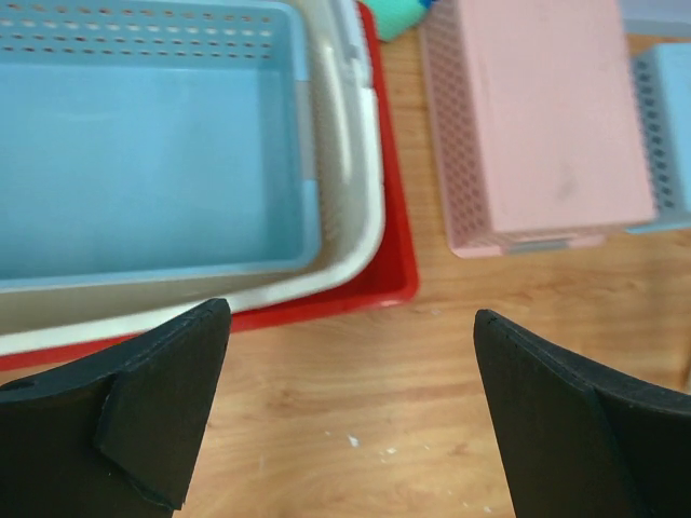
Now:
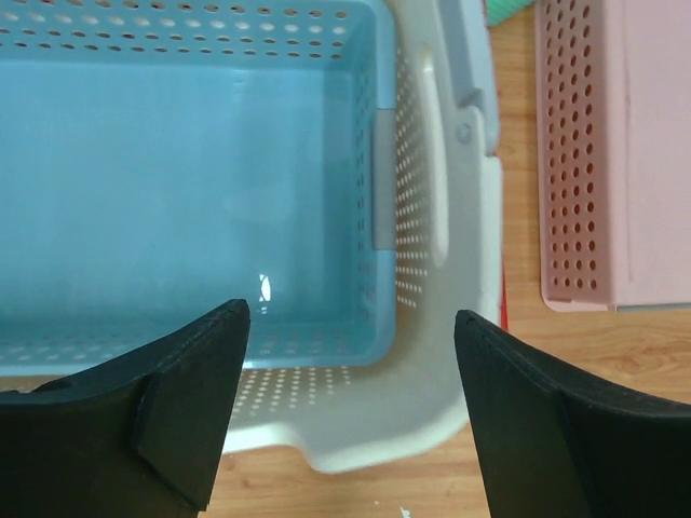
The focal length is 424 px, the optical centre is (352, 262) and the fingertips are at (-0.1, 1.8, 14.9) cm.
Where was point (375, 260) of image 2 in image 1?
[302, 189]
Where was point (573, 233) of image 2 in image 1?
[463, 188]
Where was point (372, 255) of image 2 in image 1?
[300, 188]
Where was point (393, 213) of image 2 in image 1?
[313, 153]
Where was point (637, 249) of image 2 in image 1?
[506, 190]
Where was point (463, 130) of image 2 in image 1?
[349, 76]
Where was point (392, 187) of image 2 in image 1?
[311, 134]
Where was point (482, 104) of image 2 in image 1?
[357, 55]
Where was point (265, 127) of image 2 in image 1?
[214, 114]
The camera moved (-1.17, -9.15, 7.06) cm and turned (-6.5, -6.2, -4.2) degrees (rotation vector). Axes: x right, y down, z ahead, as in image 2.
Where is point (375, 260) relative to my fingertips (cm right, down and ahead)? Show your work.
In image 1: (302, 189)
Lens distortion: small
Corrected for the turn = (302, 189) rotated by (6.5, 6.2, 4.2) degrees = (355, 137)
Disparity in y = 137 − 260 = -123 px
Pixels from centre = 137 − 262 = -125 px
Depth = (focal length × move down − pixels from centre × move ahead) / disparity = (424 × (-9.15) − (-125) × 7.06) / (-123) = (-3879.6 − (-882.5)) / (-123) = -2997.1 / (-123) = 24.4 cm
Right of the camera = (x − centre x) × depth / focal length = (375 − 352) × 24.4 / 424 = 1.3 cm
Down from the camera = (y − centre y) × depth / focal length = (260 − 262) × 24.4 / 424 = -0.1 cm
Offset = (right, down, depth) − fingertips = (1.3, -0.1, 24.4) − (-0.1, 1.8, 14.9) = (1.4, -1.9, 9.5) cm
Would the fingertips close on that exact spot? no
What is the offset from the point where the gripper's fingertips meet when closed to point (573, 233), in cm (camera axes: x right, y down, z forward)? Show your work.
In image 1: (463, 188)
Lens distortion: small
Corrected for the turn = (463, 188) rotated by (6.5, 6.2, 4.2) degrees = (525, 144)
Disparity in y = 144 − 233 = -89 px
Pixels from centre = 144 − 262 = -118 px
Depth = (focal length × move down − pixels from centre × move ahead) / disparity = (424 × (-9.15) − (-118) × 7.06) / (-89) = (-3879.6 − (-833.08)) / (-89) = -3046.52 / (-89) = 34.2 cm
Right of the camera ≈ 18.1 cm
Down from the camera ≈ -2.4 cm
Offset = (right, down, depth) − fingertips = (18.1, -2.4, 34.2) − (-0.1, 1.8, 14.9) = (18.2, -4.2, 19.3) cm
Would the fingertips close on that exact spot? no
